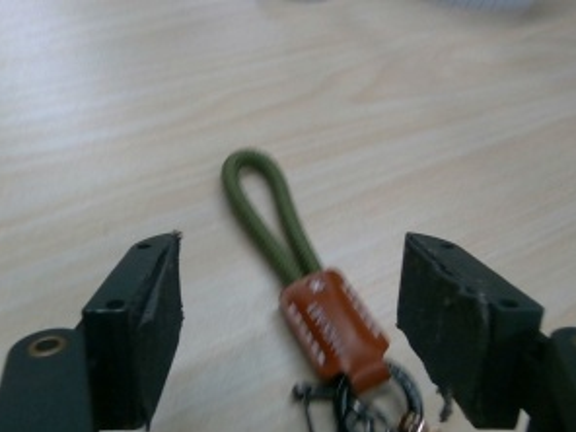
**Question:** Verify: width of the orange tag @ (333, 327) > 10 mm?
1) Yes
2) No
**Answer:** 1

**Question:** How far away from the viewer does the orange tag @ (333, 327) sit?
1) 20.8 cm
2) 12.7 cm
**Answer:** 2

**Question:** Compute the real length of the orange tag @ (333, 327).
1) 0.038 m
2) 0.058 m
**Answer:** 1

